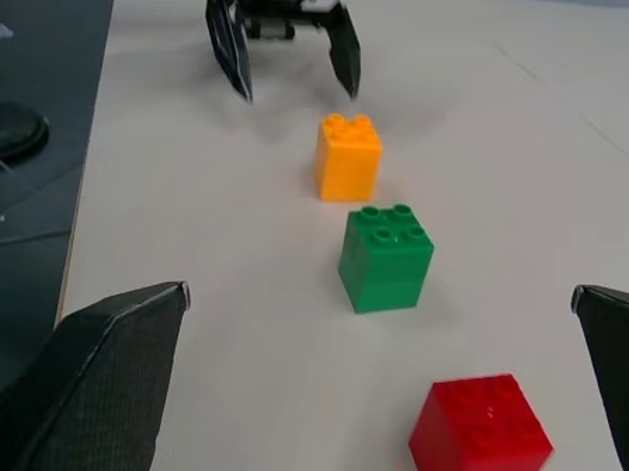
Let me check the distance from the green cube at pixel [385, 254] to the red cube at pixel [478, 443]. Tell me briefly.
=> That's roughly 9.2 centimeters.
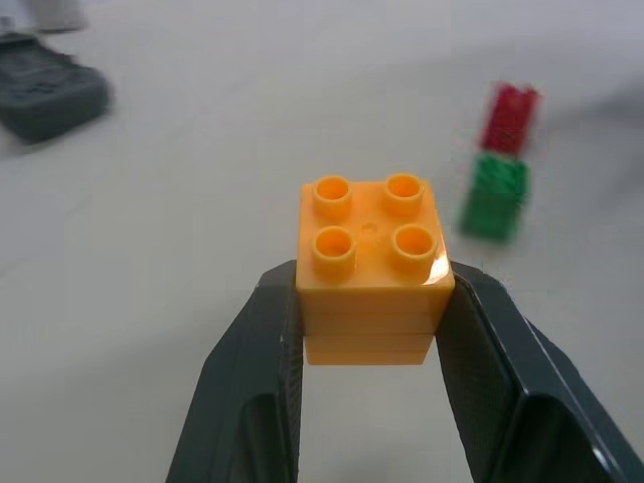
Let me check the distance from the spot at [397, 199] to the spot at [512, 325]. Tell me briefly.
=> That's roughly 3.5 centimeters.
